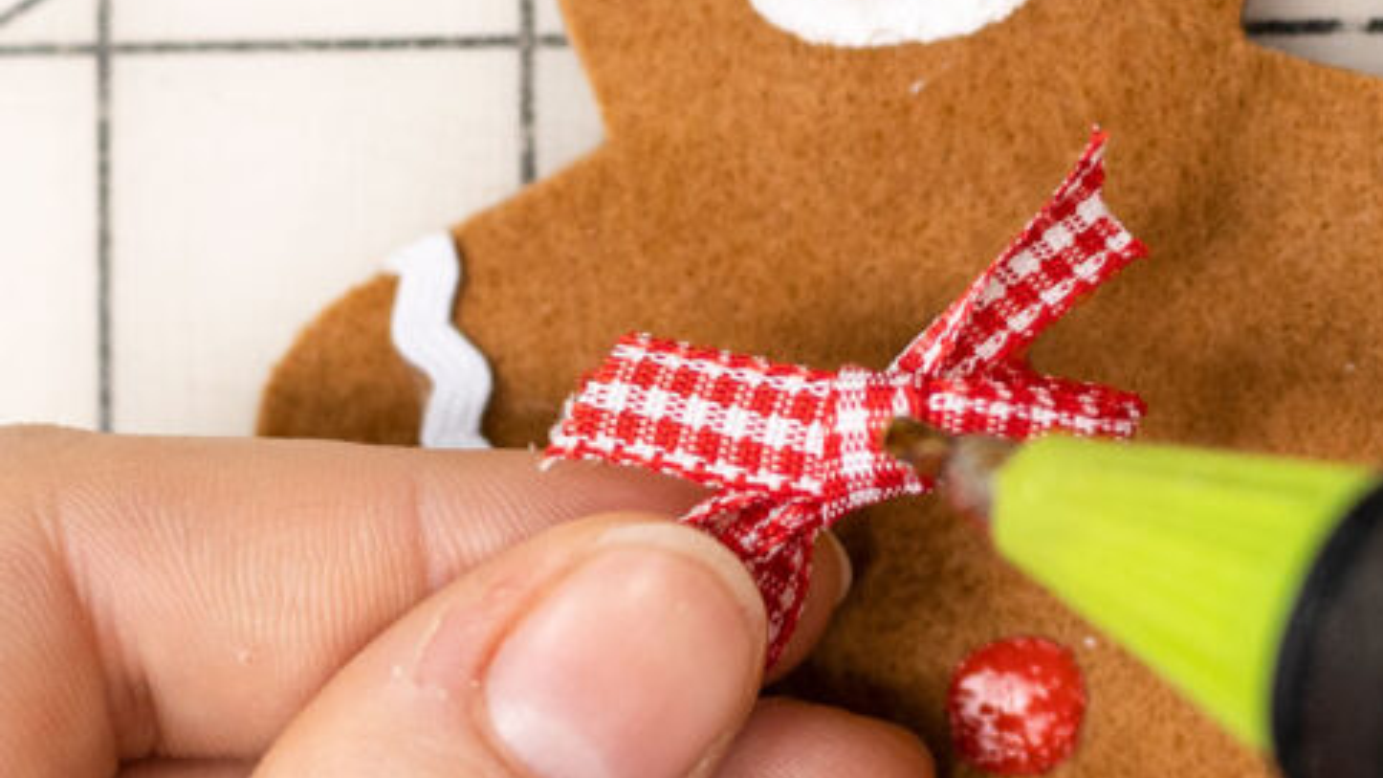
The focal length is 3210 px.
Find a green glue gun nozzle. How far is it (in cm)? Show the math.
Location: (1169, 552)
Endpoints: (948, 460), (1295, 604)
Size in pixels = sqrt((1295 - 948)^2 + (604 - 460)^2) = 376 px
Physical size: about 1.7 cm
Depth = focal length * physical size / size in pixels = 3210 * 1.7 / 376 = 14.5 cm
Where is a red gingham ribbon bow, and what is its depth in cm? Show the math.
Location: (850, 409)
Endpoints: (552, 455), (1143, 248)
Size in pixels = sqrt((1143 - 552)^2 + (455 - 248)^2) = 626 px
Physical size: about 3.6 cm
Depth = focal length * physical size / size in pixels = 3210 * 3.6 / 626 = 18.5 cm
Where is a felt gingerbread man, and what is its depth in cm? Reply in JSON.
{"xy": [1309, 282], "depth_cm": 19.9}
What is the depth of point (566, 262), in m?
0.204
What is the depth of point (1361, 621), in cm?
13.7
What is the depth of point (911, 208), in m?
0.200
